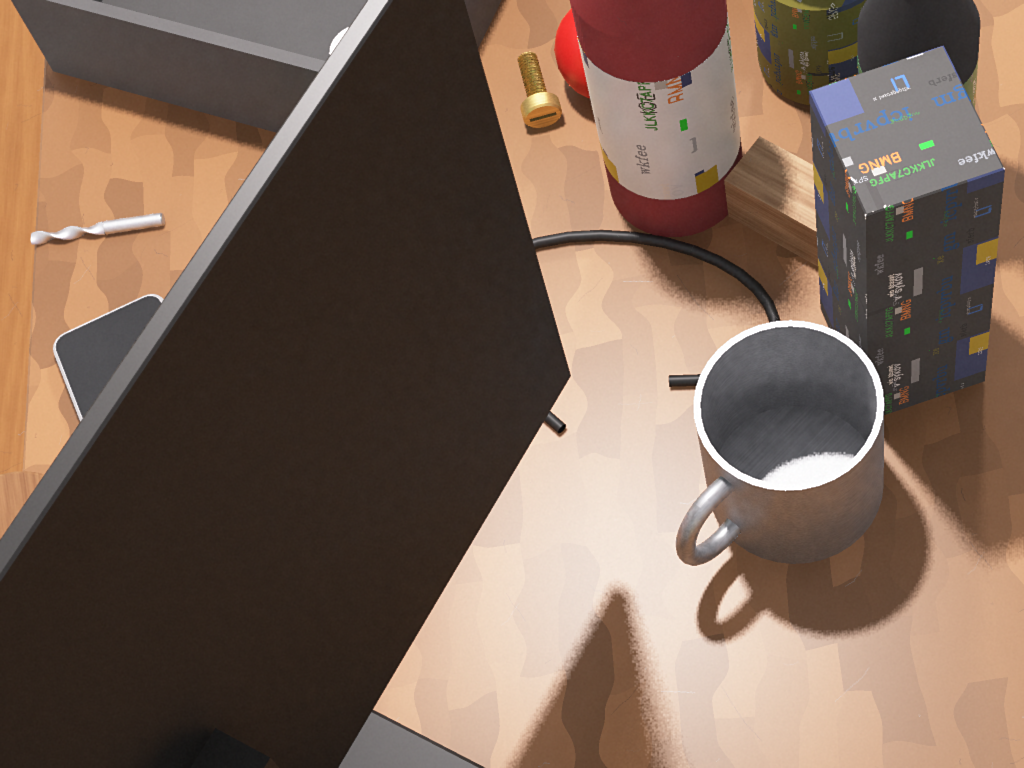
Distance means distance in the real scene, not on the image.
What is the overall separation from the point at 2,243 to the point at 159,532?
1398 millimetres

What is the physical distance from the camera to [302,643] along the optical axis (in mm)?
838

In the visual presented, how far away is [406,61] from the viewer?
0.720 meters

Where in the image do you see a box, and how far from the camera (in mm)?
[907,224], 947 mm

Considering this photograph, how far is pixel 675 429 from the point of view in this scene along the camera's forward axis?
1128mm

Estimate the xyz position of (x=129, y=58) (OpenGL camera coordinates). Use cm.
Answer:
(-22.3, 19.0, -124.4)

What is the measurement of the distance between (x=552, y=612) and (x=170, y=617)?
0.392m

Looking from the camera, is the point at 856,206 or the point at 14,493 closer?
the point at 856,206

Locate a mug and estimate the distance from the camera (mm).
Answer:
(786,434), 1113 mm

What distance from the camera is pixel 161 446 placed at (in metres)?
0.674

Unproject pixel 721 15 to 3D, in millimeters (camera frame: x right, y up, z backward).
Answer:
(102, 180, -1040)

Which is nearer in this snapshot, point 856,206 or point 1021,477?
point 856,206

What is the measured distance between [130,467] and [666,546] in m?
0.483

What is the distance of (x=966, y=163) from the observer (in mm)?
934

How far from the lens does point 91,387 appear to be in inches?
46.68

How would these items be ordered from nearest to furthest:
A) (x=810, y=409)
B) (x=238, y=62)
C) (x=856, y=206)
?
1. (x=856, y=206)
2. (x=810, y=409)
3. (x=238, y=62)

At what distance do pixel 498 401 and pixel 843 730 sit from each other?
10.27 inches

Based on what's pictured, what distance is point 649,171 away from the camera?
3.685 feet

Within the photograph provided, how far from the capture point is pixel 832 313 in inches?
43.74
